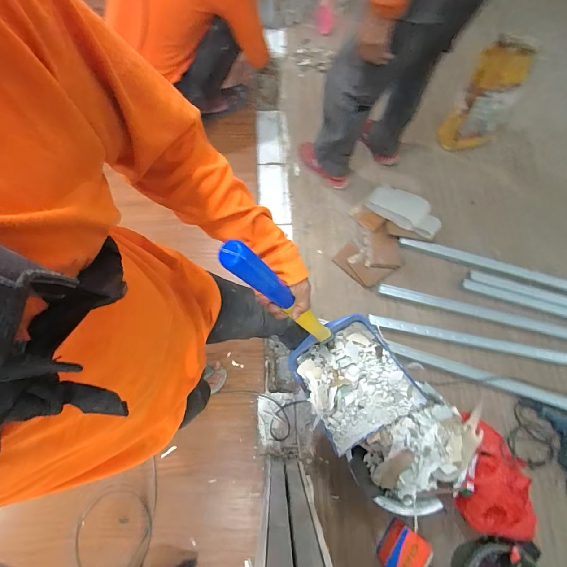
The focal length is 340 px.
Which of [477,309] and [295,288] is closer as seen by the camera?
[295,288]

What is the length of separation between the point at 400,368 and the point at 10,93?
838 millimetres

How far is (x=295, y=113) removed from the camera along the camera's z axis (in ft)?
5.562

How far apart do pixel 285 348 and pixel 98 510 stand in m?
0.795

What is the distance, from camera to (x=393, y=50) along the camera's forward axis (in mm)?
859

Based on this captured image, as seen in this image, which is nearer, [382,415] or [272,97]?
[382,415]

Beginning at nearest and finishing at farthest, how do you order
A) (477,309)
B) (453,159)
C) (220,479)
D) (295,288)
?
1. (295,288)
2. (220,479)
3. (477,309)
4. (453,159)

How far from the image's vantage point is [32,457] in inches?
9.45

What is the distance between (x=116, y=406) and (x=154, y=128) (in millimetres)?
239

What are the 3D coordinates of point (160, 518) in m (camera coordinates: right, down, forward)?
(-0.395, 0.755, 1.083)

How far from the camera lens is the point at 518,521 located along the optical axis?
1.002m

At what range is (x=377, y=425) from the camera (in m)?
0.854

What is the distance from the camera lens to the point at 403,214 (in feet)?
4.541

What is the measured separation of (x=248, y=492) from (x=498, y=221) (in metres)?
1.547

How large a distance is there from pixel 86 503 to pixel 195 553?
0.382 m

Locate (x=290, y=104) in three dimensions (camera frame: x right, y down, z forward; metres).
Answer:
(0.033, -0.896, 1.692)

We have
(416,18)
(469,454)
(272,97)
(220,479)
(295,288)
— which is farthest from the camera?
(272,97)

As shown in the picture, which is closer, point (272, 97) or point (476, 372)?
point (476, 372)

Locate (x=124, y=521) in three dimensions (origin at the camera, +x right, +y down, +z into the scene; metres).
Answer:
(-0.503, 0.751, 1.067)

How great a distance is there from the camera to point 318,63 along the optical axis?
1.663 m

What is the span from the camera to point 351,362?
2.715ft

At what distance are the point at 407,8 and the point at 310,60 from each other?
101.3 centimetres

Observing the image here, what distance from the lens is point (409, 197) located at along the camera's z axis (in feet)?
4.578
